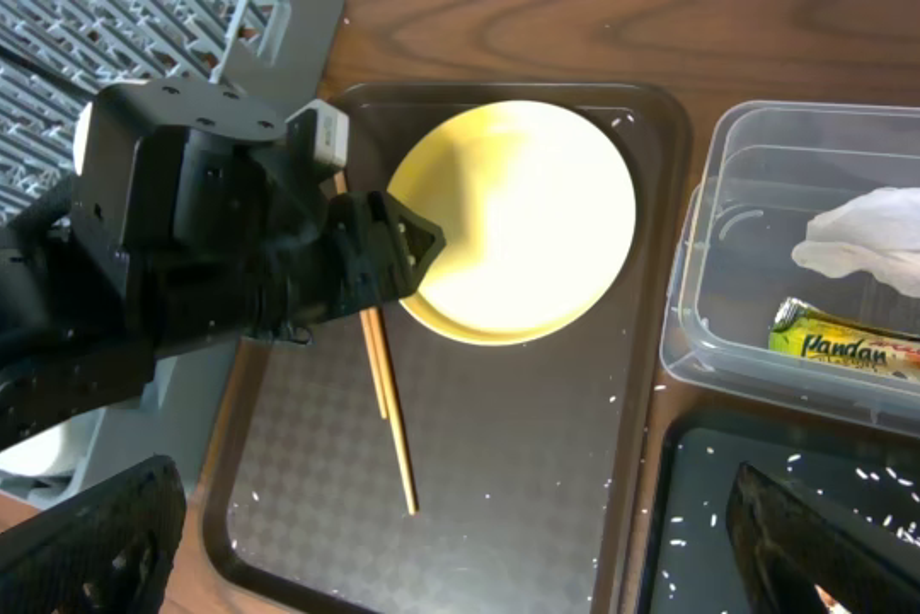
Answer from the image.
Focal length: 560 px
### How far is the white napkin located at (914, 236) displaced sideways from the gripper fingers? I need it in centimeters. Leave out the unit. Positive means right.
+25.1

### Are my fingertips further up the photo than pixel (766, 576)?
yes

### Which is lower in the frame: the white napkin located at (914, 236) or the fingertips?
the fingertips

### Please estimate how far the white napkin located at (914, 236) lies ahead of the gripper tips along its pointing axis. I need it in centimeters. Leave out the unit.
21.6

